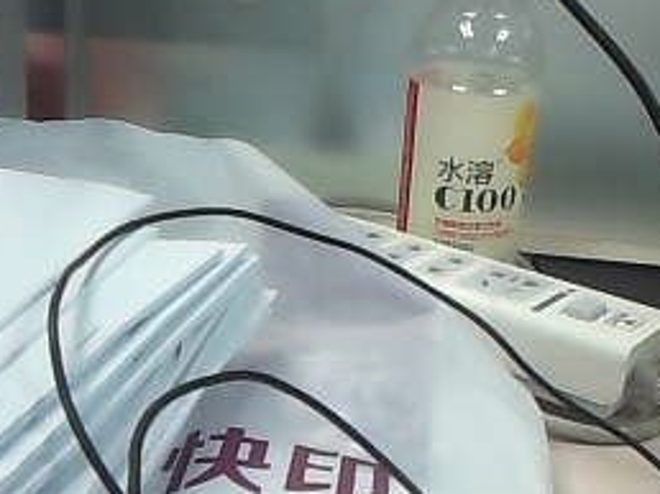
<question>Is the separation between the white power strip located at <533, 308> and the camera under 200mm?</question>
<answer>no</answer>
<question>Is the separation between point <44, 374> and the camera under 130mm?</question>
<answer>no</answer>
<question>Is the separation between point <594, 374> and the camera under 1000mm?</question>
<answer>yes</answer>
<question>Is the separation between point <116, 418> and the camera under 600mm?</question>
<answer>yes</answer>
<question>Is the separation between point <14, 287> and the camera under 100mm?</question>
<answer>no</answer>
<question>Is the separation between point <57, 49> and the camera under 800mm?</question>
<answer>yes</answer>
